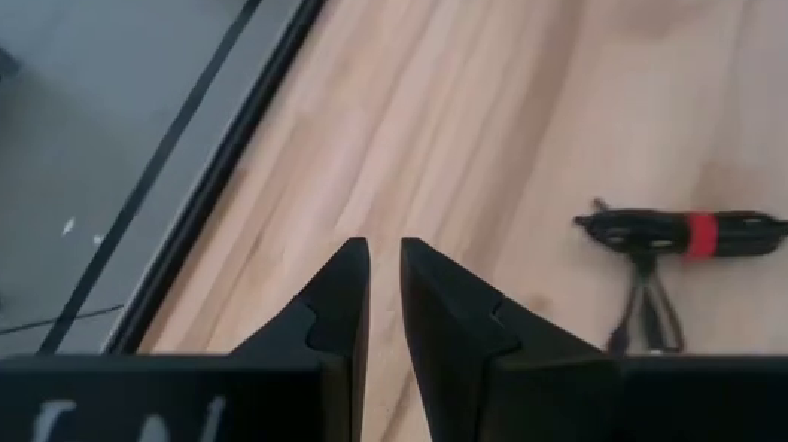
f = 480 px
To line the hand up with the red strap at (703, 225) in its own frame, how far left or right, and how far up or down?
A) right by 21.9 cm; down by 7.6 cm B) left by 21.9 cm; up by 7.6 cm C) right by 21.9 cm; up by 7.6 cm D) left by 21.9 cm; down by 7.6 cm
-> A) right by 21.9 cm; down by 7.6 cm
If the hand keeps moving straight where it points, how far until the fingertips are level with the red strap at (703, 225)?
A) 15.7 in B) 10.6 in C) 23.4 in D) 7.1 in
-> D) 7.1 in
